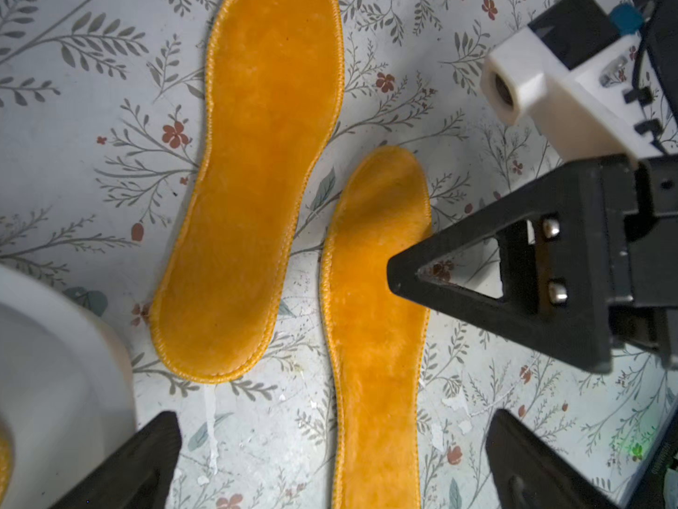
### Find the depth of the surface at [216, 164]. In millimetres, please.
161mm.

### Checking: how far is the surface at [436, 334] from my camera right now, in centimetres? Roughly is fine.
21cm.

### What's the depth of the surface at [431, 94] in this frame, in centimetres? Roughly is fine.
23cm.

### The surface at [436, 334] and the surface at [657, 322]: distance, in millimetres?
122mm.

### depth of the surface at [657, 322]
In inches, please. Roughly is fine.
4in.

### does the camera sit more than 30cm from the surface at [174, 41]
No.

